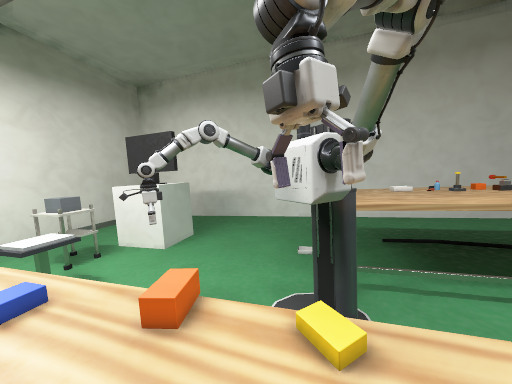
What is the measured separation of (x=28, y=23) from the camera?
320.5 centimetres

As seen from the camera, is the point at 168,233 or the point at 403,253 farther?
the point at 168,233

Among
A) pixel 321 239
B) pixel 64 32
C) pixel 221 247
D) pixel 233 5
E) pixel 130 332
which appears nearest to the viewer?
pixel 130 332

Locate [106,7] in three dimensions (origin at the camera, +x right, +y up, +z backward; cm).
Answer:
(-225.4, 278.2, -299.1)

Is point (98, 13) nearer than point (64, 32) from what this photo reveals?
Yes

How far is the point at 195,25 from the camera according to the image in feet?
11.285

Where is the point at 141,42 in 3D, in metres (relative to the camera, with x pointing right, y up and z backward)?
(-2.186, 2.855, -3.788)

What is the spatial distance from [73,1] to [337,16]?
4545mm

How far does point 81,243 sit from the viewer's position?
11.260ft

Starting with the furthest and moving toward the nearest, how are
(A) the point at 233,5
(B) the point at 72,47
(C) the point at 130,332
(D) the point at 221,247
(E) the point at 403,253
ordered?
1. (B) the point at 72,47
2. (A) the point at 233,5
3. (D) the point at 221,247
4. (E) the point at 403,253
5. (C) the point at 130,332

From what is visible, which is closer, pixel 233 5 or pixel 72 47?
pixel 233 5

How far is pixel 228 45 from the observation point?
4.013 m

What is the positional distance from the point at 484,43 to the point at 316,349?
18.517 feet

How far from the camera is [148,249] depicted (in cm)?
294.8

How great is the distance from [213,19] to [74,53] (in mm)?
3022

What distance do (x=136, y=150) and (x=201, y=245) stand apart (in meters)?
1.933

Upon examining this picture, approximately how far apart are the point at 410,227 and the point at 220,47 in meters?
4.911

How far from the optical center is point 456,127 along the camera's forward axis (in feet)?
11.851

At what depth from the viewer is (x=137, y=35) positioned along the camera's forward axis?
3600 mm

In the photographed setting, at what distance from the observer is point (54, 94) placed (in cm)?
380.6

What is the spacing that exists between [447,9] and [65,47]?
6956 millimetres

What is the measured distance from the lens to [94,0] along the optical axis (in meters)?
2.866

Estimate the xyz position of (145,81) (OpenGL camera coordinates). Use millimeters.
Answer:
(-2942, 2942, -5282)
